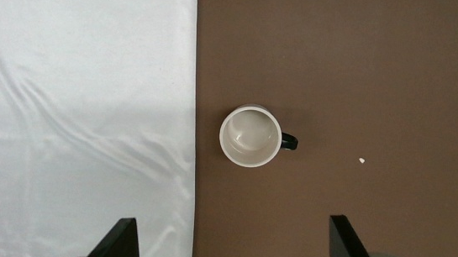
How far left/right must the TCP travel to sit in line with the mug?
Answer: 0.4in to the right
Tell me whether the jaws would still fall short of the mug once pushed 10in along their axis. Write 1 for yes and 0 for no.
Answer: 1
